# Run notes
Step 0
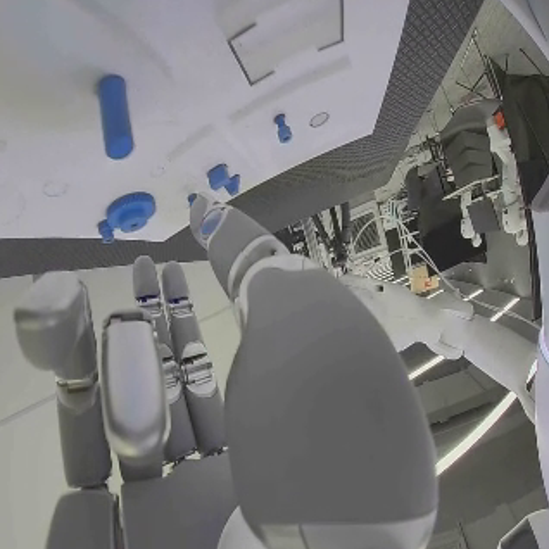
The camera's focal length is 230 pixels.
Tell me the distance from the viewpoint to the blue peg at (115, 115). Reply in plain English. The blue peg at (115, 115) has a depth from the camera of 0.098 m.
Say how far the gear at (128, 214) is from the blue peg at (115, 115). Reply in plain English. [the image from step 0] The estimated distance from the blue peg at (115, 115) to the gear at (128, 214) is 0.168 m.
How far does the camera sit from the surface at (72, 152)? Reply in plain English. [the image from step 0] From the lens, the surface at (72, 152) is about 0.134 m away.
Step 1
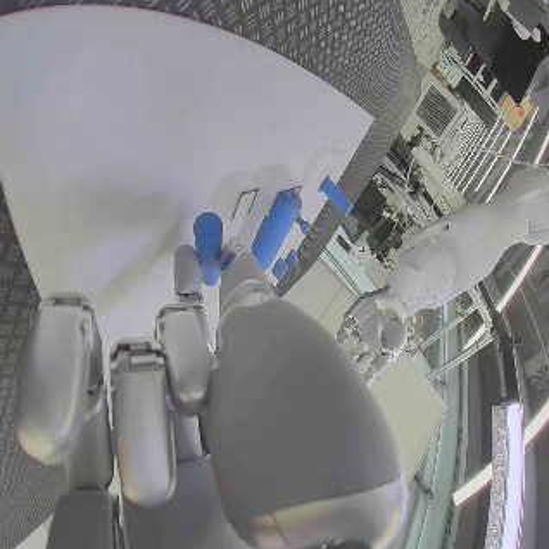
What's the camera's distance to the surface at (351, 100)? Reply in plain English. The surface at (351, 100) sits 0.217 m from the camera.
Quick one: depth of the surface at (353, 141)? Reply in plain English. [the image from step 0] Measured from the camera, the surface at (353, 141) is 0.328 m away.
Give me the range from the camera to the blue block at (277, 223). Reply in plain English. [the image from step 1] The blue block at (277, 223) has a depth from the camera of 0.179 m.
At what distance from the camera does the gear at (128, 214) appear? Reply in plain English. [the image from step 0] The distance from the camera to the gear at (128, 214) comes out to 0.240 m.
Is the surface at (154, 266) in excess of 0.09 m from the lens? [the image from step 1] Yep.
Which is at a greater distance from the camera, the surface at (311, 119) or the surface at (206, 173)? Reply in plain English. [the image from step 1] Of the pair the surface at (311, 119) and the surface at (206, 173), the one farther out is the surface at (311, 119).
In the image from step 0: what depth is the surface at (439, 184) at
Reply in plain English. The scene depth at the surface at (439, 184) is 1.768 m.
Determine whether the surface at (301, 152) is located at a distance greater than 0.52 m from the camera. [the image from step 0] Nope.
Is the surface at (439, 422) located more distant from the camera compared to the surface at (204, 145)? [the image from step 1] Yep.
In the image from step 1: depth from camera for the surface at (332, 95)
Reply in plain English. The surface at (332, 95) is at a depth of 0.180 m.
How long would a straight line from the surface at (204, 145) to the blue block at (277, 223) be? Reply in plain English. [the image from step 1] The vector from the surface at (204, 145) to the blue block at (277, 223) has a length of 0.081 m.
